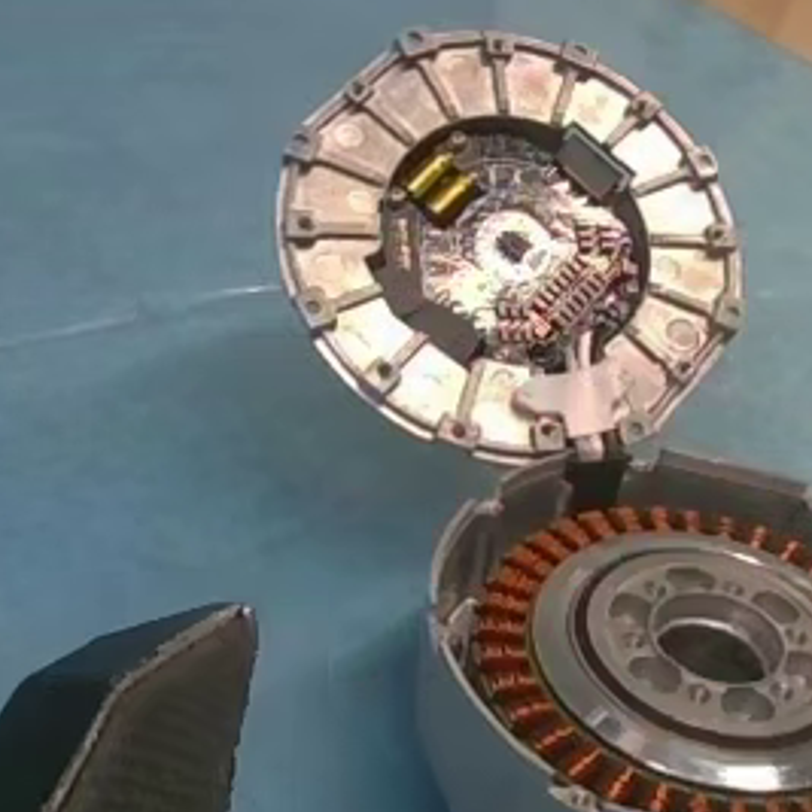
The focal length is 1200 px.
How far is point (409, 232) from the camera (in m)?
0.231
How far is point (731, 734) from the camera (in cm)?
17.7
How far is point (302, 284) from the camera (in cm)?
21.7
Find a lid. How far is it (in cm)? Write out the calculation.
Position in the image: (506, 232)
Edges: (347, 85), (672, 410)
Size in the image = √((672 − 347)² + (410 − 85)²) = 460 px
Actual size ≈ 8.8 cm
Distance = focal length × actual size / size in the image = 1200 × 8.8 / 460 = 23.0 cm
